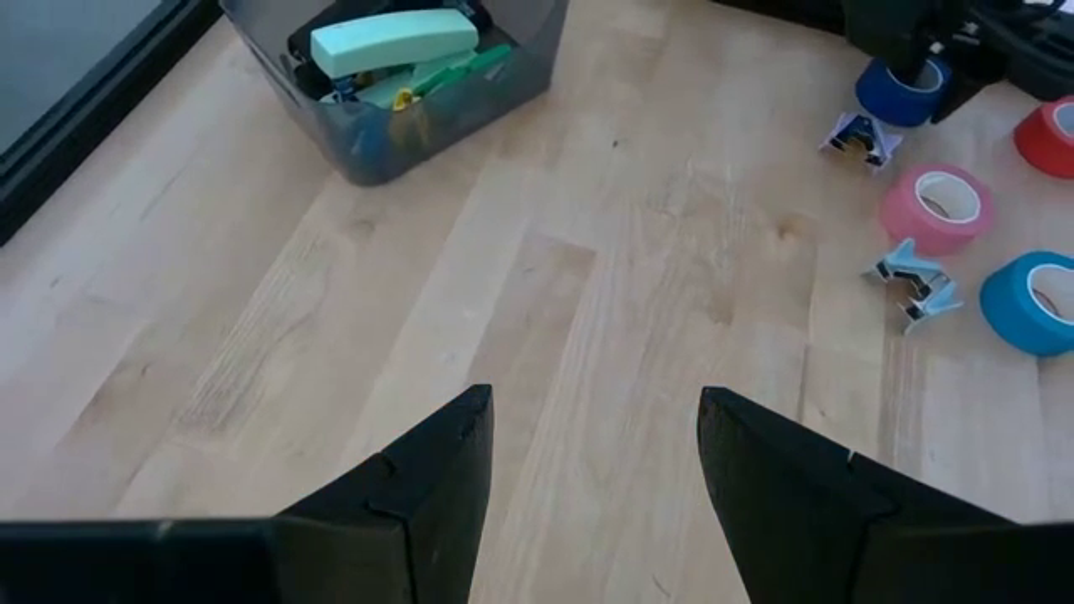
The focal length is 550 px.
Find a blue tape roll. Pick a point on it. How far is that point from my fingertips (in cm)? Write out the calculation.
Where the fingertips would meet: at (591, 402), depth ≈ 11.0 cm
Blue tape roll: at (1037, 333), depth ≈ 32.3 cm
Ahead = object depth - fingertip depth = 32.3 - 11.0 = 21.3 cm
Right of the fingertips ≈ 28.8 cm
Down from the fingertips ≈ -0.4 cm
Total distance = sqrt(ahead^2 + right^2 + down^2) = sqrt(21.3^2 + 28.8^2 + (-0.4)^2) = 35.8 cm
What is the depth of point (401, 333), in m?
0.321
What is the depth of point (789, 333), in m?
0.334
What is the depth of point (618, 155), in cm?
38.9
